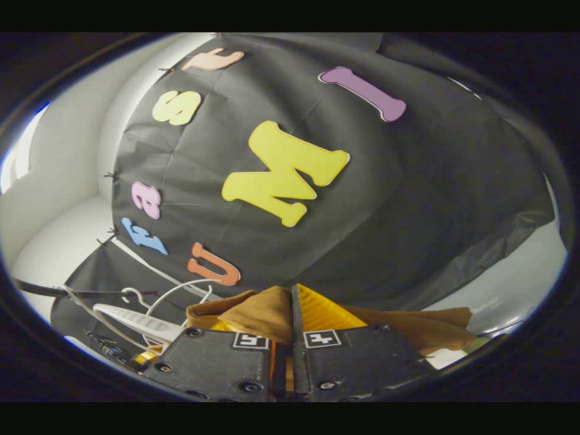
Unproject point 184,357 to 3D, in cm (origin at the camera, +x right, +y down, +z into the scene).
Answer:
(-4.1, 6.1, 5.0)

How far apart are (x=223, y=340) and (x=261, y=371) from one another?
2.6cm

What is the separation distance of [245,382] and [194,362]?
2.2 cm

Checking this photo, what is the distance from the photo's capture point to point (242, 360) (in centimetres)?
5.4

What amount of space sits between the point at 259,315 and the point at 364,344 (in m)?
0.058

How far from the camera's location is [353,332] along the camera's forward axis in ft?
0.239

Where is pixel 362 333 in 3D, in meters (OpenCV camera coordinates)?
(0.034, 0.058, 0.072)

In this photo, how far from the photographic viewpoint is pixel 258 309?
10.0 cm

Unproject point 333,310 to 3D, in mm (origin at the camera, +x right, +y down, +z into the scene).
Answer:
(27, 62, 104)

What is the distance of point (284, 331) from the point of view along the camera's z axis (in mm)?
83

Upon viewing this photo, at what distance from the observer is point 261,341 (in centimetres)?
7.0

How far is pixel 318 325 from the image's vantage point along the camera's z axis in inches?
3.55

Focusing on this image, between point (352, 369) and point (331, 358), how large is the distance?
1.0 cm

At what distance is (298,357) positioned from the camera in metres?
0.063

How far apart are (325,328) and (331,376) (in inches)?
1.61

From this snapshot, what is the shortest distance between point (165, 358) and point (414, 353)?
10.2cm

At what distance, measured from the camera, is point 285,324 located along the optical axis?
0.296 ft

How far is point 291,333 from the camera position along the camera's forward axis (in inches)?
3.32
